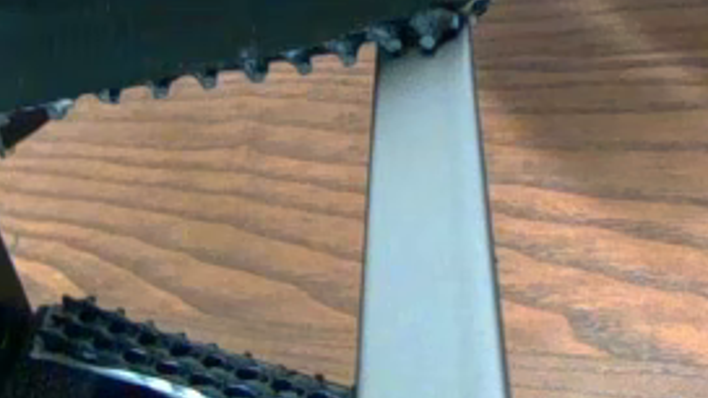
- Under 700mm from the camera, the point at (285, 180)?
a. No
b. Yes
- b. Yes
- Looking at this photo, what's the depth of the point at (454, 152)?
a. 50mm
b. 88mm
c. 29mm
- b. 88mm
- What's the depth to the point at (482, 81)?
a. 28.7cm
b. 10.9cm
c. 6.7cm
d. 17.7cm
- a. 28.7cm
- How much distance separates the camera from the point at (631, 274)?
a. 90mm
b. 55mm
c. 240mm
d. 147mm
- c. 240mm
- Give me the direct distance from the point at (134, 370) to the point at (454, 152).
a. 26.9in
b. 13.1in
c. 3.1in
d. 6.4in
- c. 3.1in
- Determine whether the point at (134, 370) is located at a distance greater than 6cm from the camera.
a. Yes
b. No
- a. Yes
